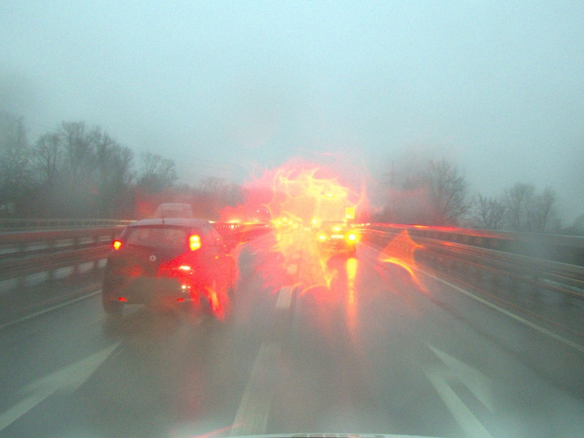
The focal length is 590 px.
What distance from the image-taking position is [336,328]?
8.09m

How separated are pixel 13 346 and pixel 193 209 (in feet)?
8.60

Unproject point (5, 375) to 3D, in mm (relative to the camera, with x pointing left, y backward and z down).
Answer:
(2732, -5704, 1426)

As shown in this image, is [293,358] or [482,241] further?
[482,241]

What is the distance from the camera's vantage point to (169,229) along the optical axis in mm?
7766

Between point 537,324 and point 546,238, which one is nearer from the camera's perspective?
point 537,324

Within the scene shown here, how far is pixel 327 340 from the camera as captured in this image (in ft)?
23.9

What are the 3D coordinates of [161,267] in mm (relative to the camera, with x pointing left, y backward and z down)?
(1674, -7596, 594)

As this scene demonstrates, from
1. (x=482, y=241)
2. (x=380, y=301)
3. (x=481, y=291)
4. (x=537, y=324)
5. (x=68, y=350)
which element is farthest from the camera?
(x=482, y=241)

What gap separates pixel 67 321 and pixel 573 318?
723cm

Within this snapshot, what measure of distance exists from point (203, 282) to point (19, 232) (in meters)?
5.08

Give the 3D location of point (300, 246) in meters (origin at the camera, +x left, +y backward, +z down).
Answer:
(-0.33, -24.10, 1.06)

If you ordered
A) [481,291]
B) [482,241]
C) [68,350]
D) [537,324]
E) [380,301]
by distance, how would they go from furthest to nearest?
[482,241] > [481,291] > [380,301] > [537,324] > [68,350]

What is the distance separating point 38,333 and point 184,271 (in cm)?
182

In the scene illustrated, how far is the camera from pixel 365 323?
28.1ft

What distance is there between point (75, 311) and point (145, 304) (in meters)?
0.90

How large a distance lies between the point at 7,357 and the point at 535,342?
616 cm

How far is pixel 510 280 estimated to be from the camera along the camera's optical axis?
42.7 ft

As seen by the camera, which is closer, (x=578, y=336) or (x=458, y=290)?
(x=578, y=336)

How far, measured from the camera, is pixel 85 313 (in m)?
7.50

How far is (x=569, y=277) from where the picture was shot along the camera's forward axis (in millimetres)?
9171

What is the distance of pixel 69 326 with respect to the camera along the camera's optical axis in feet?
24.4

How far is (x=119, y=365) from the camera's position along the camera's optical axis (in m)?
7.37
